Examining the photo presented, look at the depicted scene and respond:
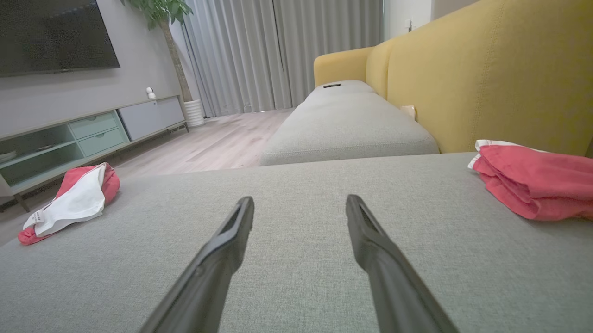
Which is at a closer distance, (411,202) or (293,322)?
(293,322)

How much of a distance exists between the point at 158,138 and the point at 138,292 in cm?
329.6

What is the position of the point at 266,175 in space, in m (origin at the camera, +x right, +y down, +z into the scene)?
(-0.060, -0.017, 0.449)

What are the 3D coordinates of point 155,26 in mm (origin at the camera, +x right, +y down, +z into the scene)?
(-1910, -2152, 3001)

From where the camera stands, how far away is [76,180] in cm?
45.5

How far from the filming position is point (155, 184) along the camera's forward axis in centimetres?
50.4

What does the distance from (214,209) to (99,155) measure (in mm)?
2242

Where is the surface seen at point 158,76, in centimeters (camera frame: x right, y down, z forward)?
(-189.6, -148.6, 307.1)

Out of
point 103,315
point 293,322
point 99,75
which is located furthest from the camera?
point 99,75

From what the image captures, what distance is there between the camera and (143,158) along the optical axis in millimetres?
2233

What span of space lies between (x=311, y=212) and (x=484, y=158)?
261mm

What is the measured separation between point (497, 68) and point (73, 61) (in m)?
3.00

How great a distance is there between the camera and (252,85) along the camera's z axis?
379.1 cm

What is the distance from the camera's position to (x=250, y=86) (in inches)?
150.00

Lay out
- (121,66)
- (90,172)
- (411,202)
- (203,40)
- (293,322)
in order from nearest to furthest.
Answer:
(293,322) → (411,202) → (90,172) → (121,66) → (203,40)

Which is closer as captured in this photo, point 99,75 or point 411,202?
point 411,202

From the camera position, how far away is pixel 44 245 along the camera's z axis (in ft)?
1.13

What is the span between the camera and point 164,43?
3.19 m

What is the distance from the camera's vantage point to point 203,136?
2.72 m

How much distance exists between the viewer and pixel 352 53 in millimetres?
2611

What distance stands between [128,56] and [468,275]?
11.898 ft

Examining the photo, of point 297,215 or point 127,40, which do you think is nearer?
point 297,215

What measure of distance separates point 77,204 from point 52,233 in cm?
5.9
